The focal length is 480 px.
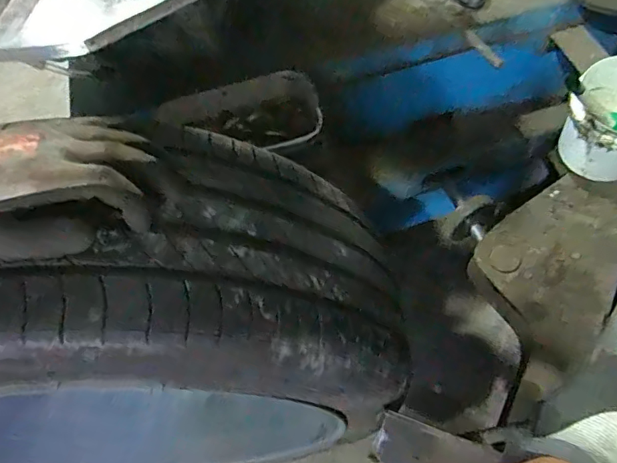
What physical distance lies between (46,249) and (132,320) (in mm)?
74

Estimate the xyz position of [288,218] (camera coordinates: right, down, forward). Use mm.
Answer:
(-18, -12, 438)

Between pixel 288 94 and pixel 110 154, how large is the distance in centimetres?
29.2

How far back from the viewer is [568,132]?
0.61m

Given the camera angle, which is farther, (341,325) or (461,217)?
(461,217)

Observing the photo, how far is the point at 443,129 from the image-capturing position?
742 millimetres

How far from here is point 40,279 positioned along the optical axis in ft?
1.11

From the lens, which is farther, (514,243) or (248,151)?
(514,243)

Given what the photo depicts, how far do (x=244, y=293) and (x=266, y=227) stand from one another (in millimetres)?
67

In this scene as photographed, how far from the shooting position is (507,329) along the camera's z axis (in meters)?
0.91

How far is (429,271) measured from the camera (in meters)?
0.98

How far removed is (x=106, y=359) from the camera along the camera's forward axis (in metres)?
0.34

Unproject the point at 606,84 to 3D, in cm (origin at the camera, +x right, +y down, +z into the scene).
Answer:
(39.9, -19.7, 62.8)

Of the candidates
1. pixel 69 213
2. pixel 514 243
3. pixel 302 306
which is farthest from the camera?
pixel 514 243

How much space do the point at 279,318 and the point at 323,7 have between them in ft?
1.54

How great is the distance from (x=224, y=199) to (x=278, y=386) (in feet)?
0.53

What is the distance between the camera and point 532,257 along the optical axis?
64.7 cm

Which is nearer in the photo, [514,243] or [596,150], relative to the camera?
[596,150]

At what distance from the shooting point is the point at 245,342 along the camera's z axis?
0.36 m

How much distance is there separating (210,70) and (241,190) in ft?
0.68

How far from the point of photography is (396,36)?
2.037 ft

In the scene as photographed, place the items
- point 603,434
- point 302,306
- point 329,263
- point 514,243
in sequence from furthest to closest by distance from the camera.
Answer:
1. point 514,243
2. point 329,263
3. point 302,306
4. point 603,434

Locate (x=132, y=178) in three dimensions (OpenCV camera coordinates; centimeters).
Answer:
(-12.6, -3.8, 35.5)
